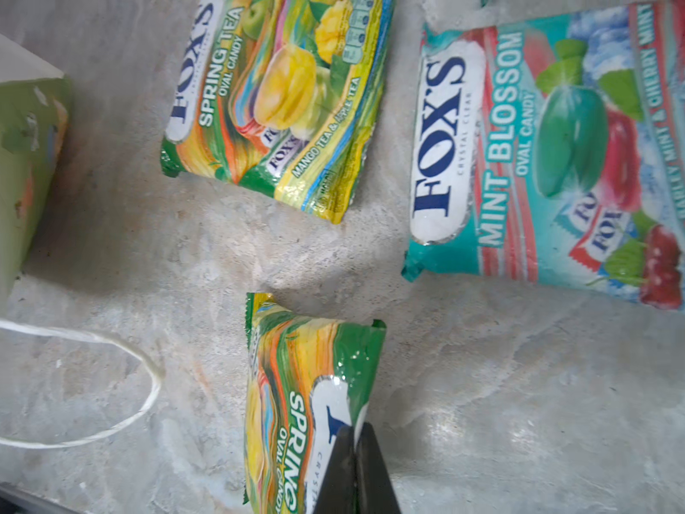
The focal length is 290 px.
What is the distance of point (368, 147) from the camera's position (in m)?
0.191

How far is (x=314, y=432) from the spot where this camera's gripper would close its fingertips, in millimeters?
23

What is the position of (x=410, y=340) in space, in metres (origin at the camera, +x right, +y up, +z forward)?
(0.043, -0.049, 0.174)

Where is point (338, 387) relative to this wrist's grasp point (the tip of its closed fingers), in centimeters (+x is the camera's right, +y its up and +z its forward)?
(-0.4, 1.4, 0.7)

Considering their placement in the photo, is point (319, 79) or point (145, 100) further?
point (145, 100)

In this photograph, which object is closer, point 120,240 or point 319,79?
point 319,79

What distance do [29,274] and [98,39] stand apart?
0.230 meters

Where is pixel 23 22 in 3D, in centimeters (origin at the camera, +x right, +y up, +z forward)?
(-33.1, 23.0, 33.5)

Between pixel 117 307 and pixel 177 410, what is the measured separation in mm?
105

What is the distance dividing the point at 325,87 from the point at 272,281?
0.125m

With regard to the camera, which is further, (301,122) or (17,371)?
(17,371)

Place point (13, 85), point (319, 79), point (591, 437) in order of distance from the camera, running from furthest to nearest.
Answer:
1. point (13, 85)
2. point (319, 79)
3. point (591, 437)

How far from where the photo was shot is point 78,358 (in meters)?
0.282

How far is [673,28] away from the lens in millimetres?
130

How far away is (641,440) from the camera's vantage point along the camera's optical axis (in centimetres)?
13.1

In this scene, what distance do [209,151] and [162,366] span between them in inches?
6.68

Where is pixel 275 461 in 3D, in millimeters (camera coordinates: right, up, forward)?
(-31, -89, 129)

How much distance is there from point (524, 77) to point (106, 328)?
35.7 centimetres

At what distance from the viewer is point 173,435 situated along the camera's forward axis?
0.773 feet

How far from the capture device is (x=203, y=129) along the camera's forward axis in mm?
195

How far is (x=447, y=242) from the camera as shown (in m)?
0.140

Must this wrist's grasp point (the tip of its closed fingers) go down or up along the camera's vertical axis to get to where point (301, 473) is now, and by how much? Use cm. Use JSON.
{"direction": "down", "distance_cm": 2.6}

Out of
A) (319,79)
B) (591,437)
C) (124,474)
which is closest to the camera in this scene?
(591,437)

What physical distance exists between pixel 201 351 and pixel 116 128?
0.206 m

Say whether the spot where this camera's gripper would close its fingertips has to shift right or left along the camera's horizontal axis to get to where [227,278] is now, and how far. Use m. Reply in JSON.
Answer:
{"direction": "left", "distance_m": 0.090}

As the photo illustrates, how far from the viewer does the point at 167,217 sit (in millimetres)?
250

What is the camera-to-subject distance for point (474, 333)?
16.1 cm
